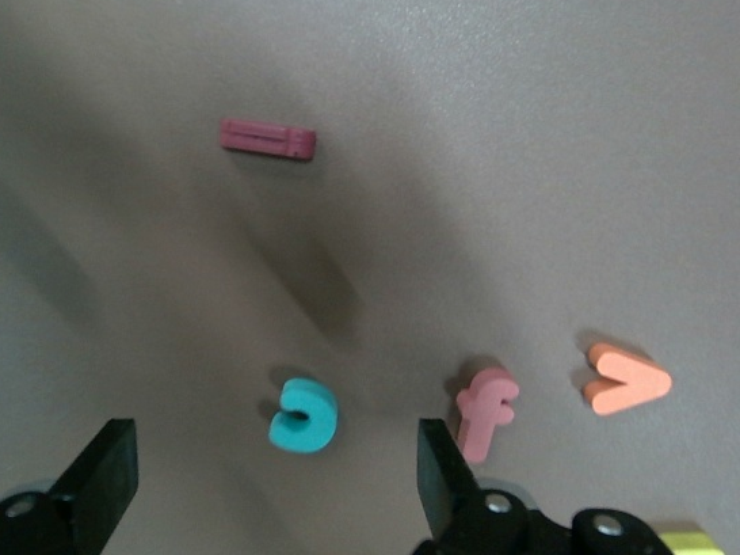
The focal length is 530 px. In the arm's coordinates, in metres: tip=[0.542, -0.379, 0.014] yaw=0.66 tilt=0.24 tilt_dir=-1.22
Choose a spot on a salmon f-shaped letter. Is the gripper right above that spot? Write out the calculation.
Salmon f-shaped letter: pixel (485, 409)
Spot straight below the gripper: (283, 404)
Offset right in the picture ≈ 0.067 m
Offset up in the picture ≈ 0.001 m
Picture right, in the arm's axes = (cos(yaw), sin(yaw)) = (cos(0.66), sin(0.66)) = (0.790, 0.613)
Picture up, in the arm's axes = (-sin(yaw), cos(yaw)) = (-0.613, 0.790)
Move = offset right * picture right + offset up * picture up = 0.067 * (0.790, 0.613) + 0.001 * (-0.613, 0.790) = (0.052, 0.042) m
Goal = tip + move = (0.542, -0.379) + (0.052, 0.042) = (0.594, -0.337) m
Length of the move = sqrt(0.052^2 + 0.042^2) = 0.067 m
Lined up (within 0.02 m)? 0.067 >= 0.02, so no
